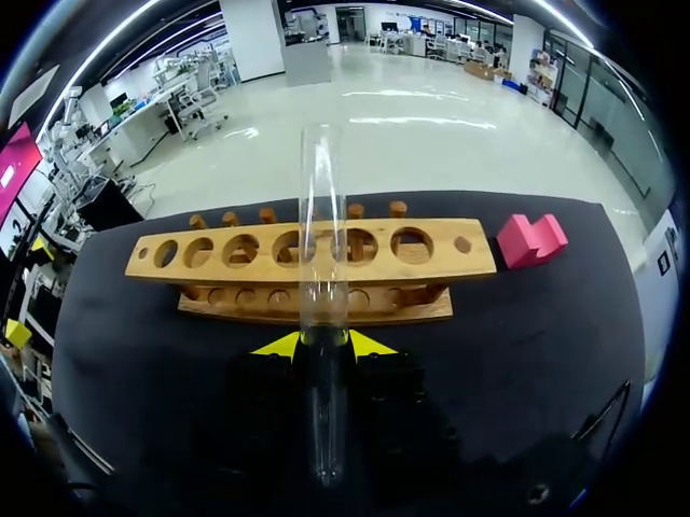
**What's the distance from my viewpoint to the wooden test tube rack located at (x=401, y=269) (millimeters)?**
101

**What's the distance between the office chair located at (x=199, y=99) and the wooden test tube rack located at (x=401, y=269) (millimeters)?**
3197

